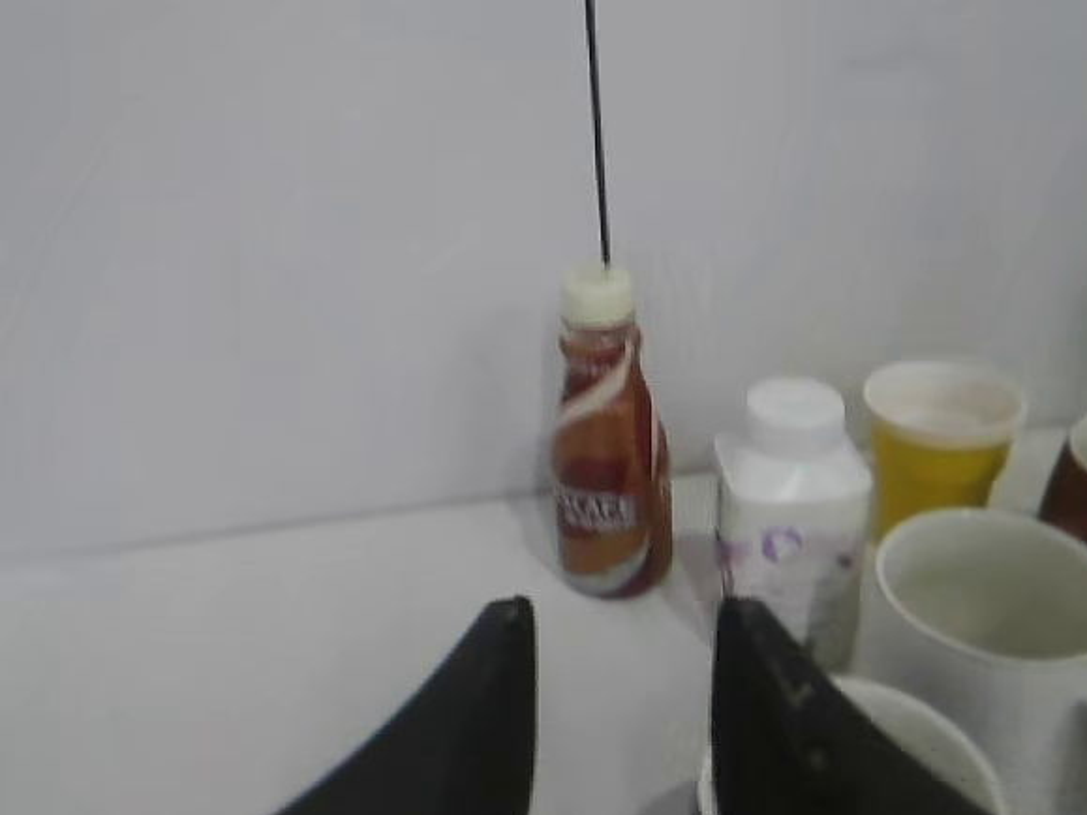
If a grasp were aimed at the exact centre of this view, on which side of the gripper would the yellow paper cup be, right or left?
Right
If you scanned the image starting at its right edge, which would you reach last, the brown coffee bottle at (611,464) or the white bottle at (795,479)?
The brown coffee bottle
To put the yellow paper cup on the opposite side of the brown coffee bottle at (611,464) in the camera's view, should it be moved left or right?
Left
